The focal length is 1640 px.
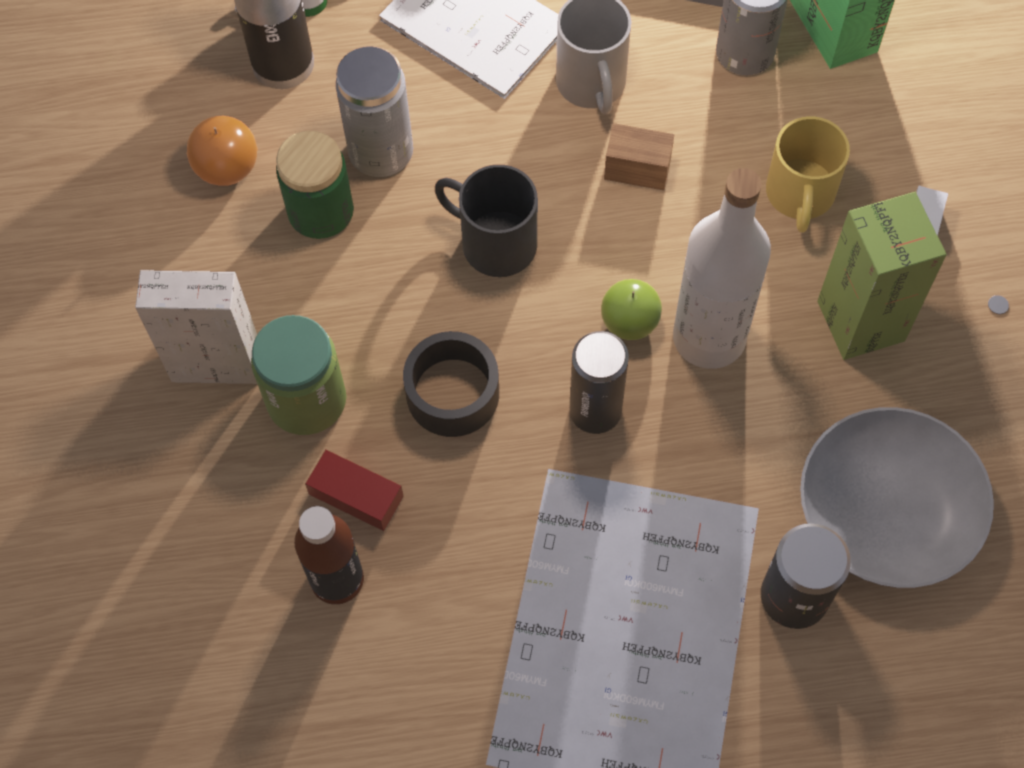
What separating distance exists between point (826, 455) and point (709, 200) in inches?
12.50

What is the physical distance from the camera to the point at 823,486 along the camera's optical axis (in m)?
1.600

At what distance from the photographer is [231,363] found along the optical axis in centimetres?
162.2

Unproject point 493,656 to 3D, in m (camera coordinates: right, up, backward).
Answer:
(-0.017, -0.258, -1.549)

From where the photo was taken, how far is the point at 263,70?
1786 millimetres

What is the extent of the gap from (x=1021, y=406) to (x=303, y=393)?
716 mm

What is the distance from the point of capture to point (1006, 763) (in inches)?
59.17

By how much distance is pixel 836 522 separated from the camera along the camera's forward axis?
62.67 inches

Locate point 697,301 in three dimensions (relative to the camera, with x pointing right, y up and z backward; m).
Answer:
(0.176, 0.078, -1.552)

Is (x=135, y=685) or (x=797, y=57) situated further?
(x=797, y=57)

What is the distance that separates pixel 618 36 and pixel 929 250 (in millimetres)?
457

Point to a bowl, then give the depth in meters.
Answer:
(899, 495), 1.606 meters

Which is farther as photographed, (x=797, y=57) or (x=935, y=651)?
(x=797, y=57)

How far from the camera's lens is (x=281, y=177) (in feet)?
5.406

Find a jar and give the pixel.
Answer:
(314,184)

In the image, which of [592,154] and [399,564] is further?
[592,154]

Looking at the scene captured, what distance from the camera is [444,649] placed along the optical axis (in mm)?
1553

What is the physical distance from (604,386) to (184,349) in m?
0.412

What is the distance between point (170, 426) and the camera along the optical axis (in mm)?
1649
